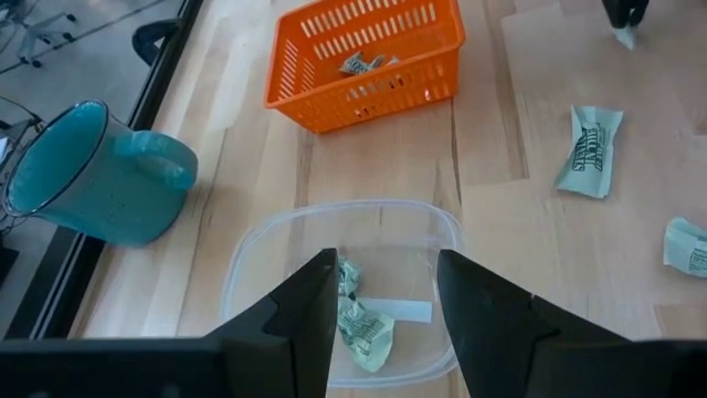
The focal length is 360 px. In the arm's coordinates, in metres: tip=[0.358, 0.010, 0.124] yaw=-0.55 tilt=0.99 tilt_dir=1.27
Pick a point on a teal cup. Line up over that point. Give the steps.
Teal cup: pixel (95, 171)
Going straight down, the gripper lands at: (450, 346)
Error right in the image ≈ -0.234 m
Error up in the image ≈ 0.127 m
Image right, in the arm's axes = (cos(yaw), sin(yaw)) = (cos(-0.55), sin(-0.55)) = (0.853, -0.523)
Image up, in the arm's axes = (-sin(yaw), cos(yaw)) = (0.523, 0.853)
Move = error right × image right + error up × image up = -0.234 × (0.853, -0.523) + 0.127 × (0.523, 0.853) = (-0.133, 0.231) m
Goal = tip + move = (0.358, 0.010) + (-0.133, 0.231) = (0.225, 0.241) m
Length of the move = √((-0.133)² + 0.231²) = 0.267 m
Already lined up (within 0.02 m)? 0.267 ≥ 0.02, so no
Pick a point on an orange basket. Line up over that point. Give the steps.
Orange basket: pixel (370, 55)
Going straight down, the gripper lands at: (450, 346)
Error right in the image ≈ -0.032 m
Error up in the image ≈ 0.256 m
Image right, in the arm's axes = (cos(yaw), sin(yaw)) = (cos(-0.55), sin(-0.55)) = (0.853, -0.523)
Image up, in the arm's axes = (-sin(yaw), cos(yaw)) = (0.523, 0.853)
Move = error right × image right + error up × image up = -0.032 × (0.853, -0.523) + 0.256 × (0.523, 0.853) = (0.107, 0.235) m
Goal = tip + move = (0.358, 0.010) + (0.107, 0.235) = (0.465, 0.245) m
Length of the move = √(0.107² + 0.235²) = 0.258 m
Already lined up (within 0.02 m)? 0.258 ≥ 0.02, so no
